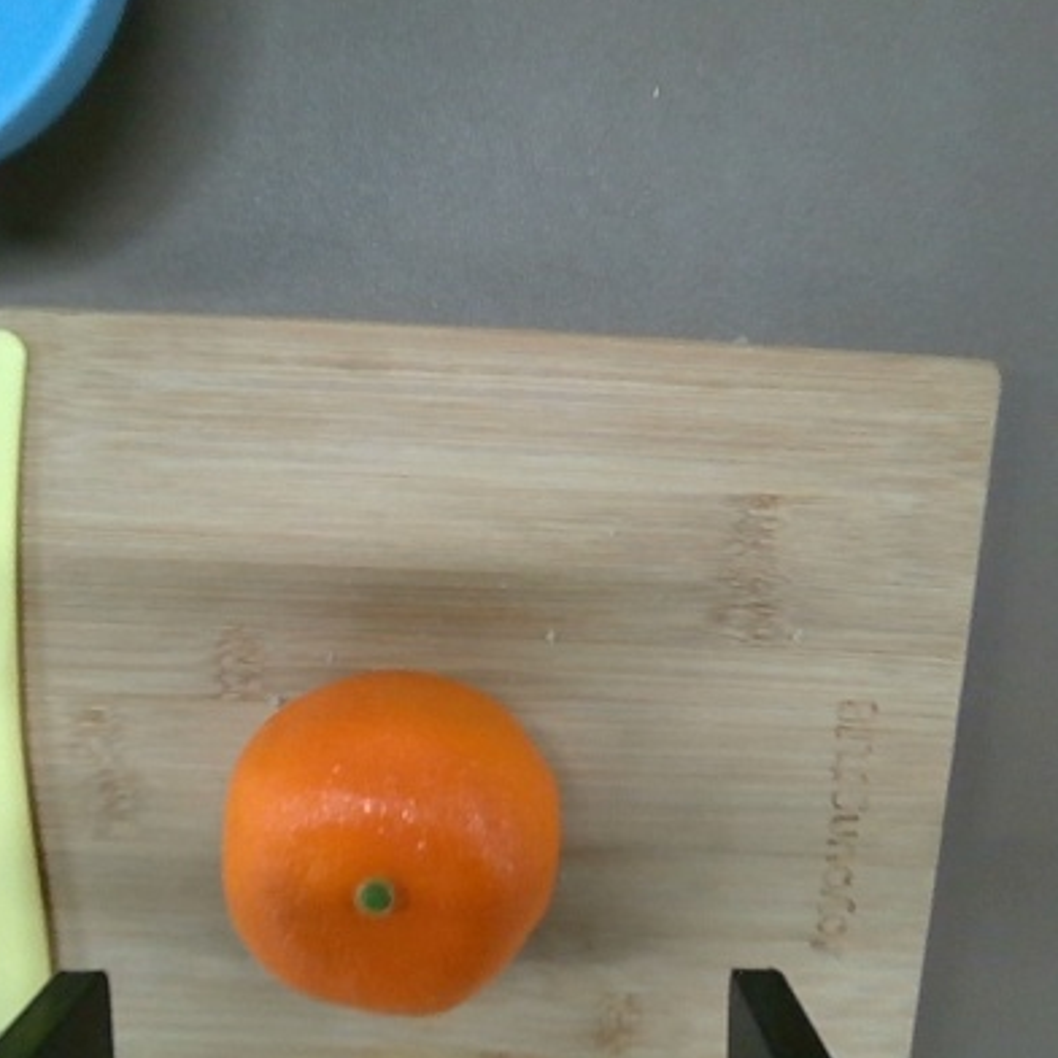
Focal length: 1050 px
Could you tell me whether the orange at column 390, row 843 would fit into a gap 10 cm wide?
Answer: yes
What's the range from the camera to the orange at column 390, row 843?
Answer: about 204 mm
